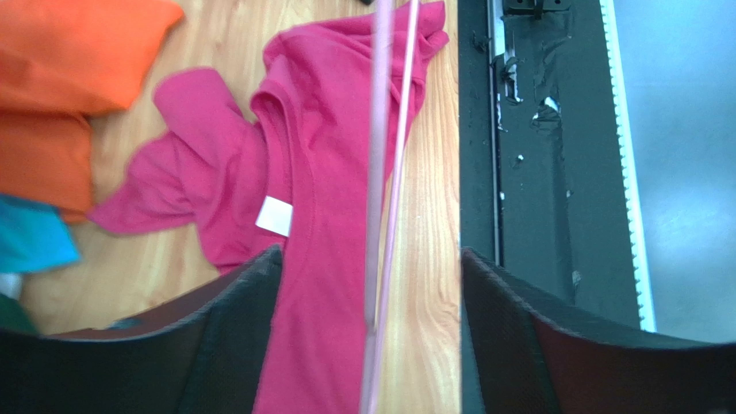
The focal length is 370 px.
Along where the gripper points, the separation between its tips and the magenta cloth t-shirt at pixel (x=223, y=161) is 15.5 centimeters.
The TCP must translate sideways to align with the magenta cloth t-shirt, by 12.9 centimeters to the left.
